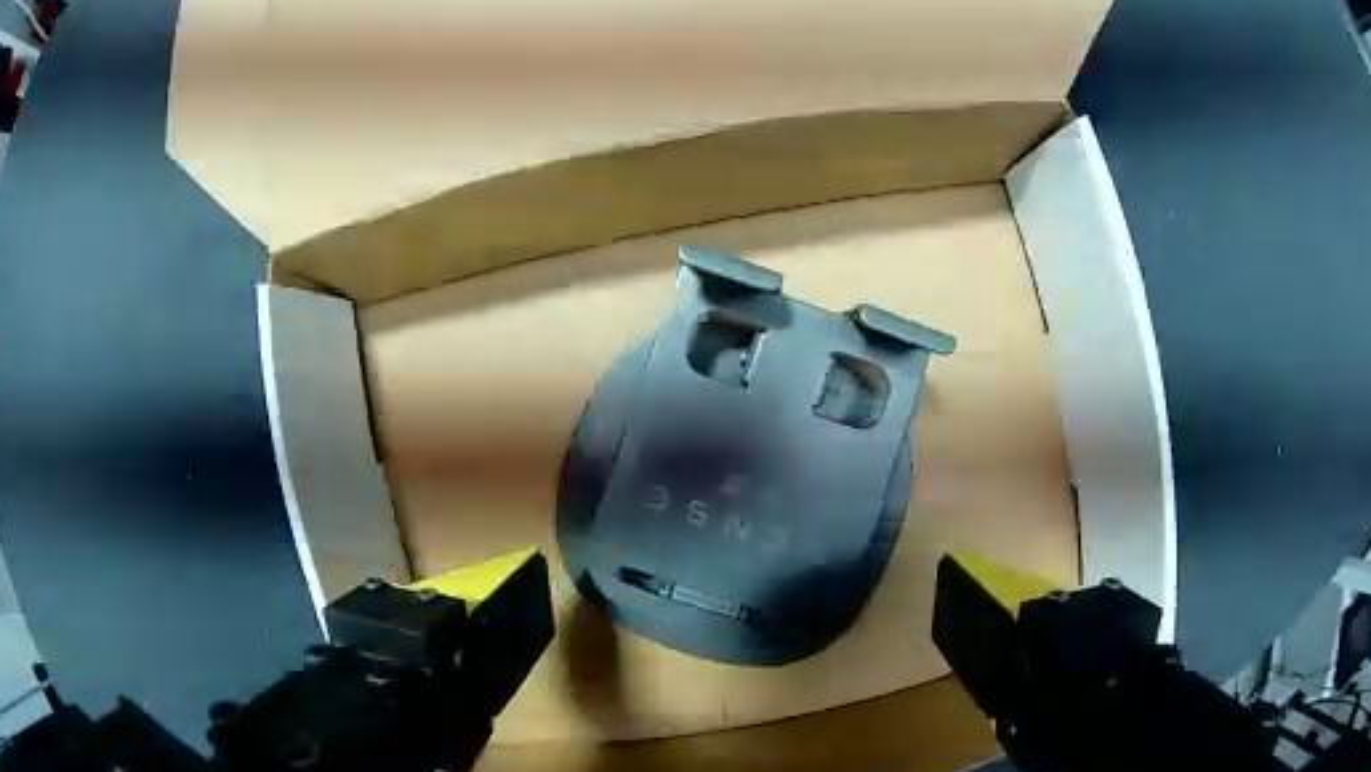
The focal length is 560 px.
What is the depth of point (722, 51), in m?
0.092
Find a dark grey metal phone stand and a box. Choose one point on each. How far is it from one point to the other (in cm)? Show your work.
Dark grey metal phone stand: pixel (736, 472), depth: about 11.2 cm
Box: pixel (571, 11), depth: about 8.8 cm
Offset across the image: about 9.3 cm
Depth offset = 11.2 - 8.8 = 2.4 cm
Distance = sqrt(offset across the image^2 + depth offset^2) = sqrt(9.3^2 + 2.4^2) = 9.6 cm
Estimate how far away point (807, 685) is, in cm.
12.9
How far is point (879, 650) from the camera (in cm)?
13.0
